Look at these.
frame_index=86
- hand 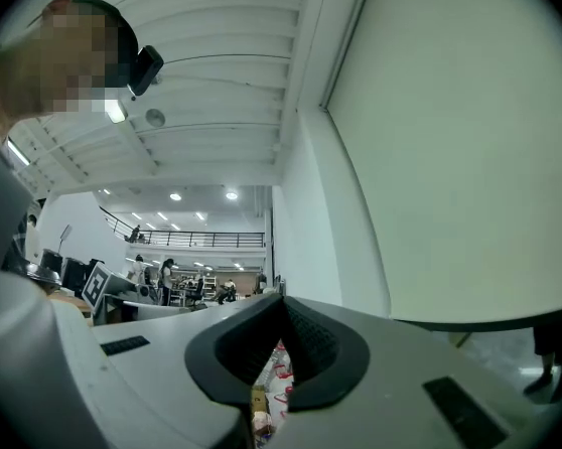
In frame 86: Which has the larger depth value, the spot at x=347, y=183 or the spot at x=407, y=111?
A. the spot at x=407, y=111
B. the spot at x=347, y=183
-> B
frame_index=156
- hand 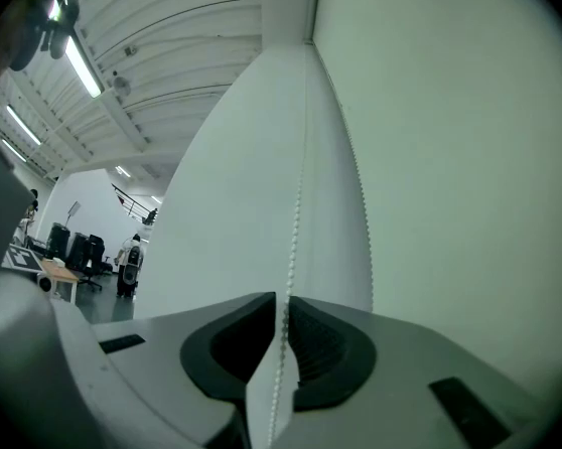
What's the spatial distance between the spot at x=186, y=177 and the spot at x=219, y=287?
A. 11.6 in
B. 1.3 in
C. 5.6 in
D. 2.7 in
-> C
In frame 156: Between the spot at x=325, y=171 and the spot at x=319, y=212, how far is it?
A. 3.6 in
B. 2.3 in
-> B
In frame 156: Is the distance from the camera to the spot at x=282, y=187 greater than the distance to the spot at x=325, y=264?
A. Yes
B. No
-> A
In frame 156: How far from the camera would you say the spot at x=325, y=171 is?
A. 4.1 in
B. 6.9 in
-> B
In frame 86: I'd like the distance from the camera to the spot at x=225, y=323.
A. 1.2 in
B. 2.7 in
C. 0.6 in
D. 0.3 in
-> B
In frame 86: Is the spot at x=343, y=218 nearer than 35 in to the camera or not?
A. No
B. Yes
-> B
